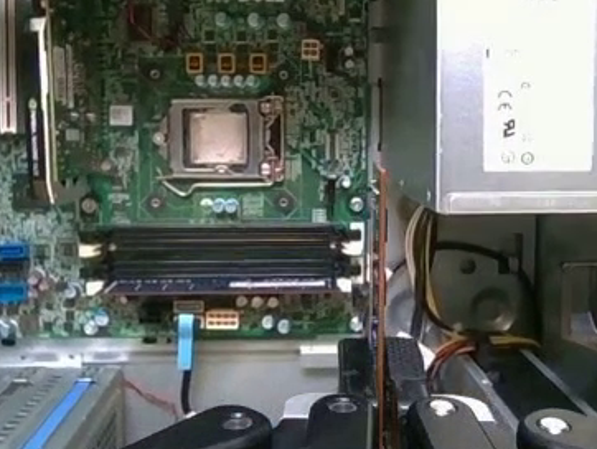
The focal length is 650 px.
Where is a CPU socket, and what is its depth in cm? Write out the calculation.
Location: (218, 139)
Edges: (165, 139), (282, 139)
Apparent size = 282 - 165 = 117 px
True size: about 6.8 cm
Depth = focal length * true size / apparent size = 650 * 6.8 / 117 = 37.8 cm
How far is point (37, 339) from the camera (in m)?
0.39
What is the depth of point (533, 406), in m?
0.29
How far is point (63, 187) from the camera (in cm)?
32.8
